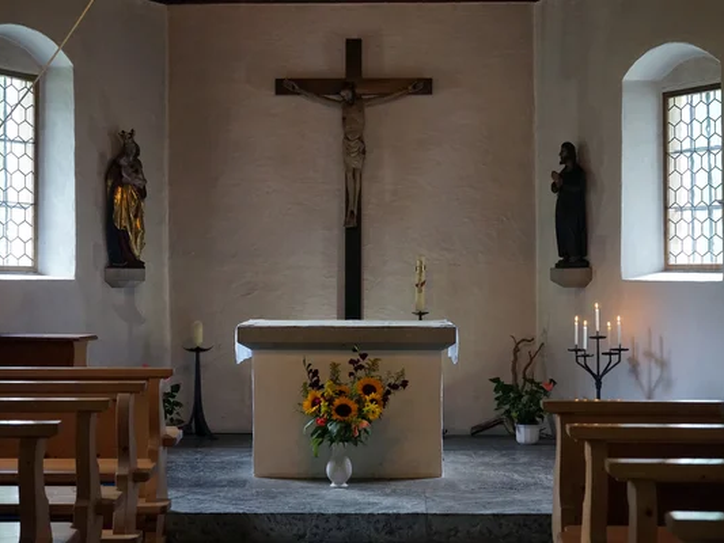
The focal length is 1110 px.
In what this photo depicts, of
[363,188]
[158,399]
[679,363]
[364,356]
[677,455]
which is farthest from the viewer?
[363,188]

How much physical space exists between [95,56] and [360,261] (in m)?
2.77

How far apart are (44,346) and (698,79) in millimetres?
5141

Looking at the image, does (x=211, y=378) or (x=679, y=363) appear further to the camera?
(x=211, y=378)

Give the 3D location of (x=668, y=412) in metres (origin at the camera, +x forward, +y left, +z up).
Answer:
(4.56, -1.26, -0.58)

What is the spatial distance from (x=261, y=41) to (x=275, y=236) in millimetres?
1709

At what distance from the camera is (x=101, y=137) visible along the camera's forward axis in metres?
8.87

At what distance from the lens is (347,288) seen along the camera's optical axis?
9507 millimetres

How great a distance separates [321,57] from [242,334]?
364cm

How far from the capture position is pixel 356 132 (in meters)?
9.48

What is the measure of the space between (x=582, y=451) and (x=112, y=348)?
5291mm

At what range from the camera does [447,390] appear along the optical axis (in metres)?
9.57

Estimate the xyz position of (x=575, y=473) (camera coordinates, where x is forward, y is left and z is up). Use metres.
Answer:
(4.54, -0.87, -0.83)

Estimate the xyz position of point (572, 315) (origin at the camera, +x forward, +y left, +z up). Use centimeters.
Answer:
(909, -173, -36)

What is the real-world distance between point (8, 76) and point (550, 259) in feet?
15.1

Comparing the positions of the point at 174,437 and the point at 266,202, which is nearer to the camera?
the point at 174,437

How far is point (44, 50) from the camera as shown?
8540 millimetres

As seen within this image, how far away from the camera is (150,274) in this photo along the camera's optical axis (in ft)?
30.9

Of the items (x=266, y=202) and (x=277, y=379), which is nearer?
(x=277, y=379)

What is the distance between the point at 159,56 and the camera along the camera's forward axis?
9562mm

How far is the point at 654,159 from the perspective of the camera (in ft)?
28.6

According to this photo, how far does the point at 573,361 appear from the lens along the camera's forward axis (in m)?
9.03

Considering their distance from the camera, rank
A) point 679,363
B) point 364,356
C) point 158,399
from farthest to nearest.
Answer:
point 679,363 → point 364,356 → point 158,399
